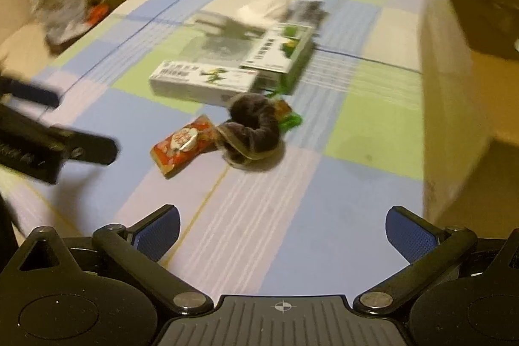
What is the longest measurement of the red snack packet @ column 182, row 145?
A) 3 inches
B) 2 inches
A
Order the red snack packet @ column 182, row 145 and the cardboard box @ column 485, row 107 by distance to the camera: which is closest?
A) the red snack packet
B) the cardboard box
B
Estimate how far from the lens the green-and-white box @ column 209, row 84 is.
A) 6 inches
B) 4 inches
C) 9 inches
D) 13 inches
D
